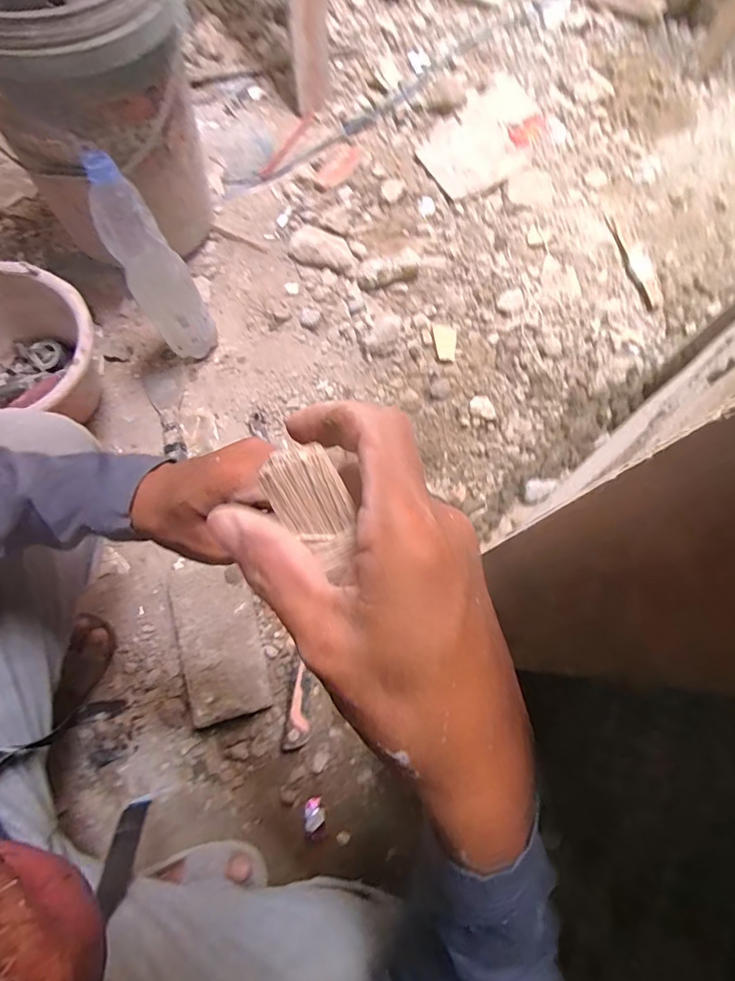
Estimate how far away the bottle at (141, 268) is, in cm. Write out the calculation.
Opposite edges: (86, 151), (204, 358)
True span: about 33.3 cm
Span in the image = sqrt((204 - 86)^2 + (358 - 151)^2) = 238 px
Focal length: about 490 px
Distance from the camera = focal length * true span / span in the image = 490 * 33.3 / 238 = 68.6 cm
